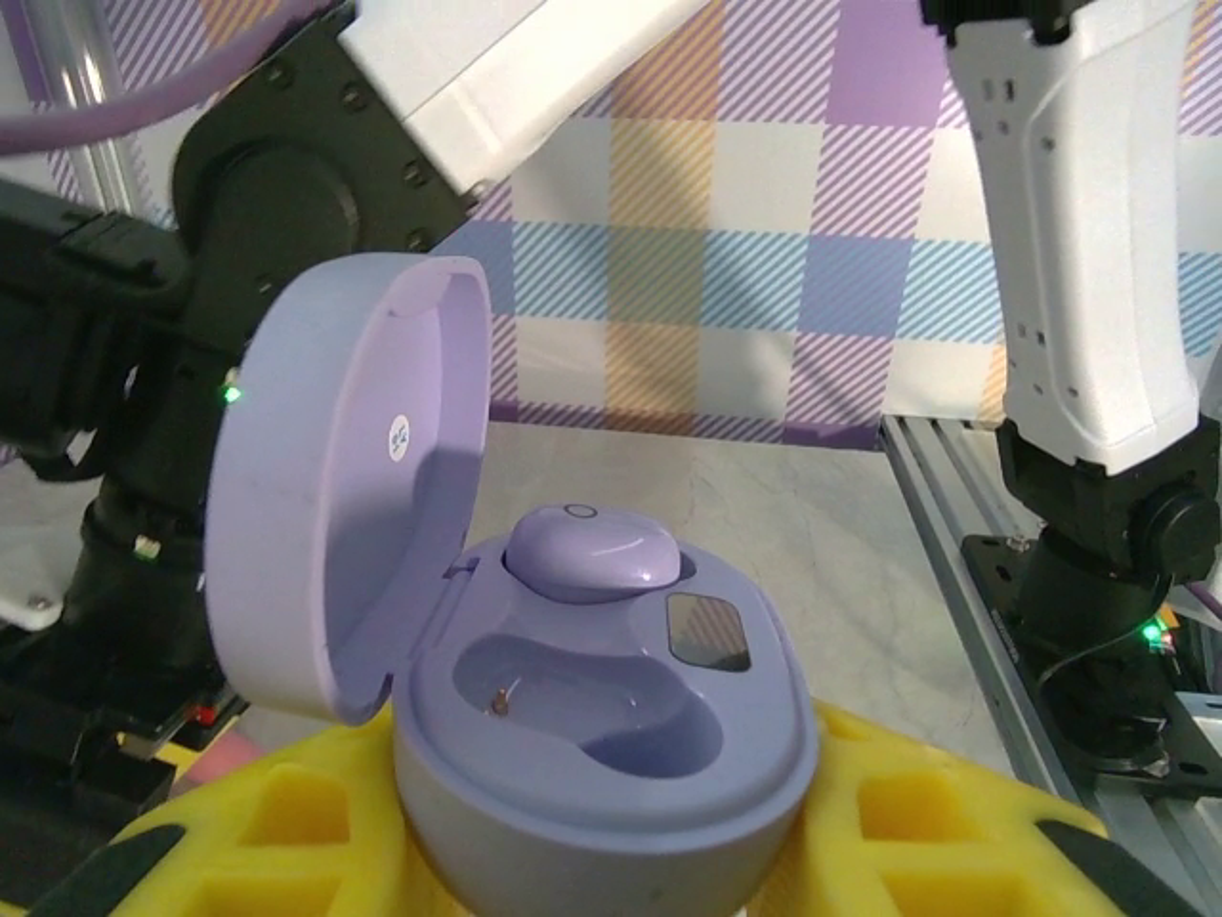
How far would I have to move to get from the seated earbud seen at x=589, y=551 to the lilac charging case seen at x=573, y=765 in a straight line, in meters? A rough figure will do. roughly 0.03m
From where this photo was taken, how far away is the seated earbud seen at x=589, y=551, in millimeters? roughly 90mm
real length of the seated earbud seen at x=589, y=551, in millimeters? roughly 22mm
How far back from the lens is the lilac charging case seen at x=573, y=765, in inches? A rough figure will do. roughly 3in
